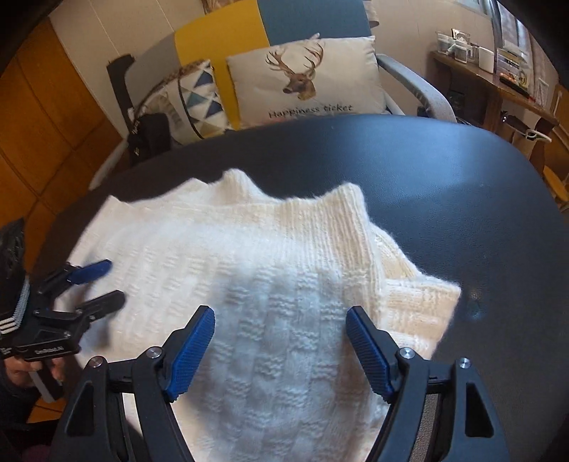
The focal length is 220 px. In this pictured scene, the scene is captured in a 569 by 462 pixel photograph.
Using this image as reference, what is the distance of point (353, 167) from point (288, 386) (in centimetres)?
23.8

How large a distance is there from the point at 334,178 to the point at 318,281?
14.4 cm

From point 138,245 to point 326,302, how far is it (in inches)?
8.81

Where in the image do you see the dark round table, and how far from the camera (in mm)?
(445, 185), 197 mm

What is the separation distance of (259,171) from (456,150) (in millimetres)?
297

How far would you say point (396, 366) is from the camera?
0.215 feet

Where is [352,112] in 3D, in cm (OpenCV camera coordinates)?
(23.3, -44.0, 57.9)

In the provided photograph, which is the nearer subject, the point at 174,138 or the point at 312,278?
the point at 312,278

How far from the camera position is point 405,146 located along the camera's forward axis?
24.2 centimetres

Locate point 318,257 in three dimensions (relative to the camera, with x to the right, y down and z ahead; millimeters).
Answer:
(28, 6, 158)

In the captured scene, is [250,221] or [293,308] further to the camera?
[250,221]

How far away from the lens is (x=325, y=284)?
5.66 inches

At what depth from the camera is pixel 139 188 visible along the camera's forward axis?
1.211 ft

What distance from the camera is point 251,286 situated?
6.19 inches

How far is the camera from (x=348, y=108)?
56.9cm

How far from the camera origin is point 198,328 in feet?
0.33

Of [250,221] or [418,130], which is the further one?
[418,130]

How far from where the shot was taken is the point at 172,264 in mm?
193
